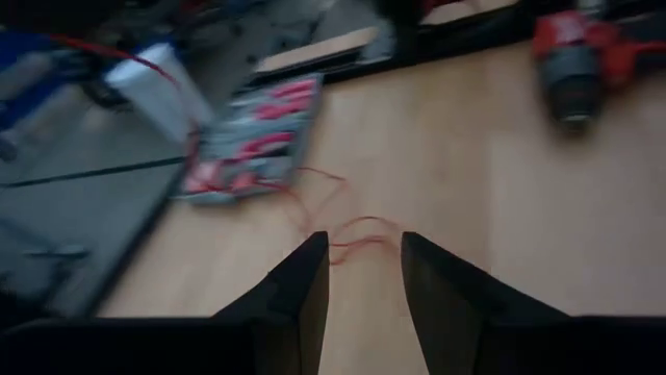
(1) How far past the fingertips, in the pointing direction, is the drill at (593, 52)? Roughly is fine.
Solution: 25 centimetres.
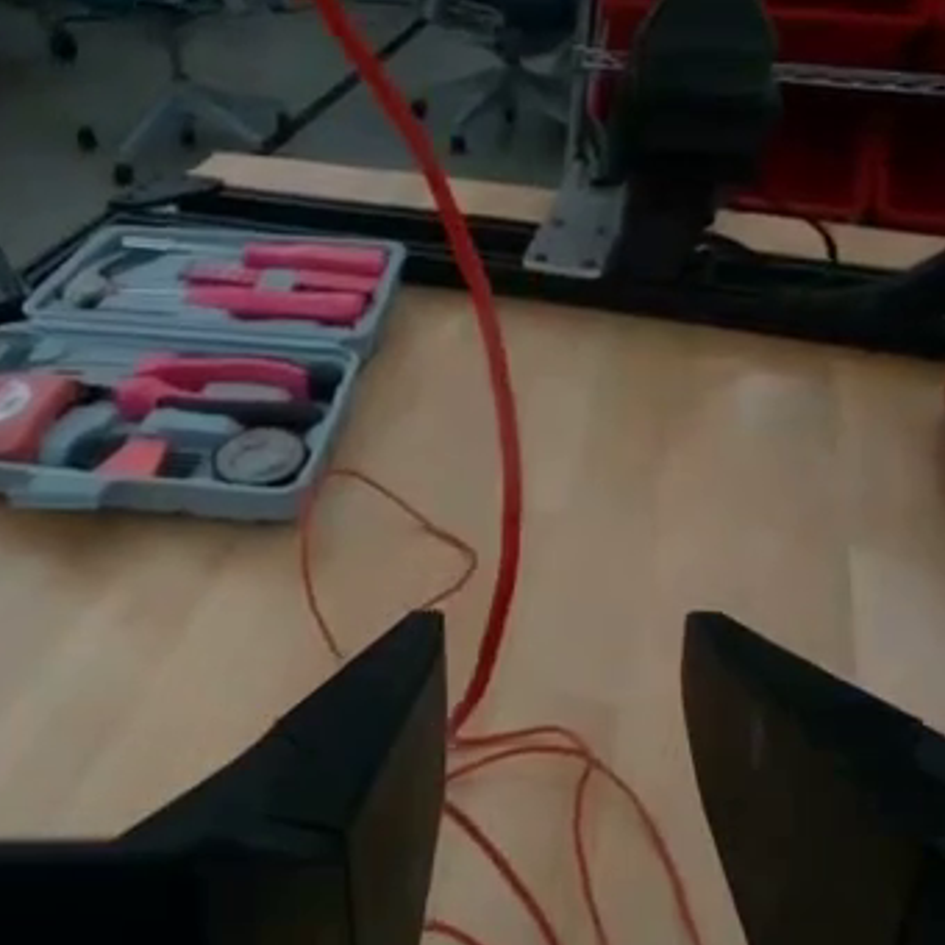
(2) How far past the fingertips, in the pointing direction, is the tool case at (154, 398)? Roughly is fine.
Solution: 33 centimetres.
